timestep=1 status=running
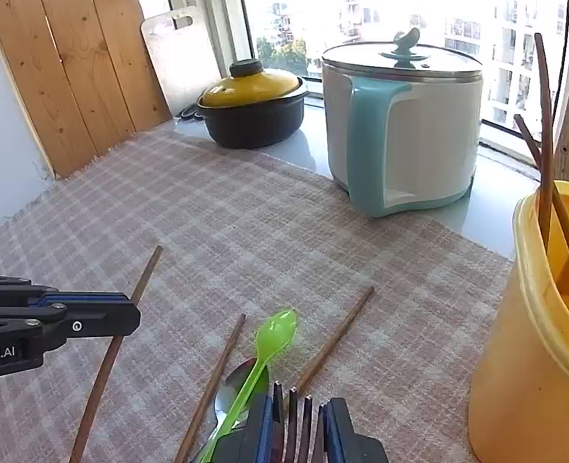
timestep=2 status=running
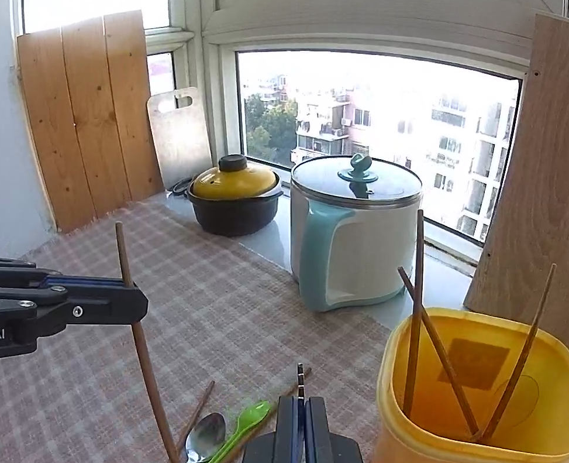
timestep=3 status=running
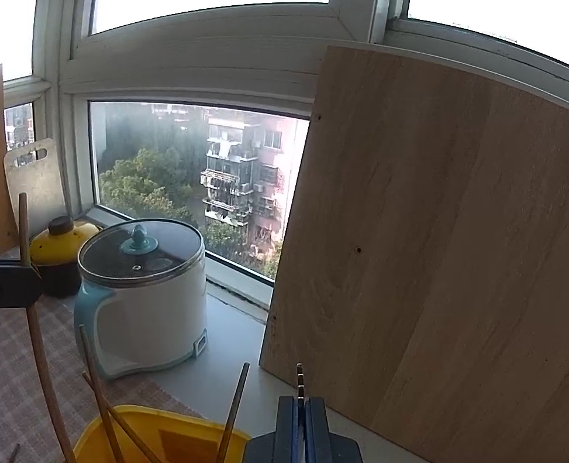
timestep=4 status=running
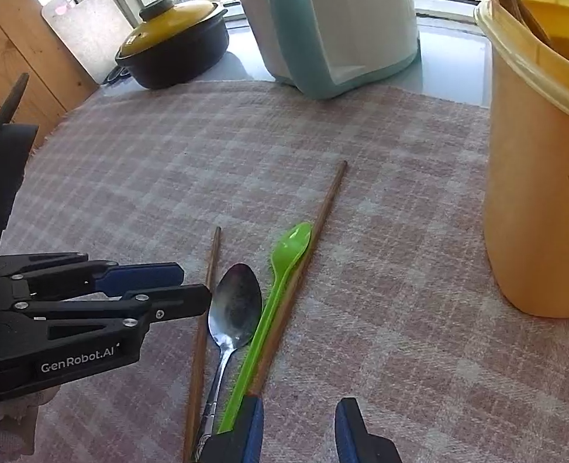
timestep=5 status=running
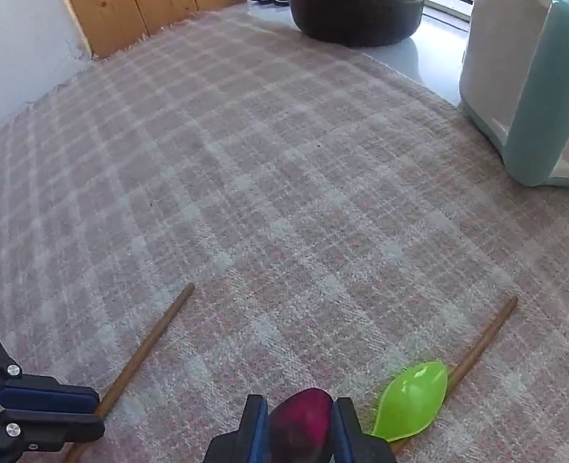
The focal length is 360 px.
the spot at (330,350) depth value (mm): 160
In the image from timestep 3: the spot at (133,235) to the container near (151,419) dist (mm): 255
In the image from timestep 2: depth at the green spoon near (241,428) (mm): 297
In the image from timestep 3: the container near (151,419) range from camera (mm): 234
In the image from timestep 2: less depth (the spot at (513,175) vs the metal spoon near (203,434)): metal spoon near (203,434)
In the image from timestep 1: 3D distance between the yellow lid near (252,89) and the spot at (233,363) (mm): 376
